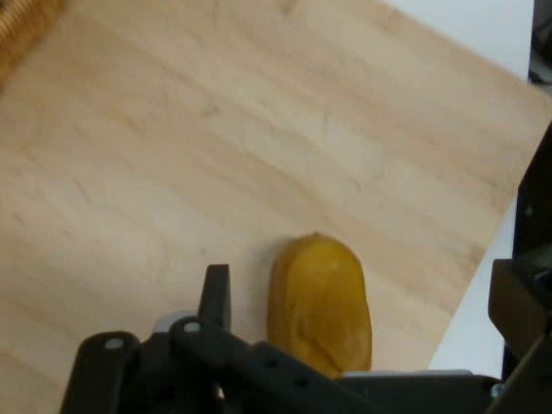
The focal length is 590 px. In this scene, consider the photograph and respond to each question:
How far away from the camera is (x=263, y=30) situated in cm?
38.8

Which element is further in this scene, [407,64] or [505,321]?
[407,64]

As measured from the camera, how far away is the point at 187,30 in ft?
1.253

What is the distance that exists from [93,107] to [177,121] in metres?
0.051

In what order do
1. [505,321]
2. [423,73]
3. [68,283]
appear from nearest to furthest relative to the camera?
1. [505,321]
2. [68,283]
3. [423,73]

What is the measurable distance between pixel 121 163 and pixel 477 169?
0.725 feet

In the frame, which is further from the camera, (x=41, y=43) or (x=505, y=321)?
(x=41, y=43)

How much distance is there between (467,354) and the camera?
350mm

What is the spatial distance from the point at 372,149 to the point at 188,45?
13.5 cm

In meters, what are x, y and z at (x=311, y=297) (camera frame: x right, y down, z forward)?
(0.018, 0.046, 0.299)

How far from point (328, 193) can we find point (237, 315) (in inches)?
3.65

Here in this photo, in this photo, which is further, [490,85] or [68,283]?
[490,85]

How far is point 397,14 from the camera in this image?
1.328 feet

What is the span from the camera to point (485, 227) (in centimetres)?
36.9

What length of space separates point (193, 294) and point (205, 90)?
0.129 meters

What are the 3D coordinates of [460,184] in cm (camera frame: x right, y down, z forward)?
(11.6, -1.4, 37.5)

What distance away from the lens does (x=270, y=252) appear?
347mm

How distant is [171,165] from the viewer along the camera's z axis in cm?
35.5

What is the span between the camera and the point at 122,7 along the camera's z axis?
38.0 cm

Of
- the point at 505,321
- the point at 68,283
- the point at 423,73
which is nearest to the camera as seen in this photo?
the point at 505,321

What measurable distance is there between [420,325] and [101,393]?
264 millimetres

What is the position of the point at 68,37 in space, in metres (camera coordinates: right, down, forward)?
(-0.129, -0.106, 0.369)

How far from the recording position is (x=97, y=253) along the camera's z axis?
33.3 centimetres
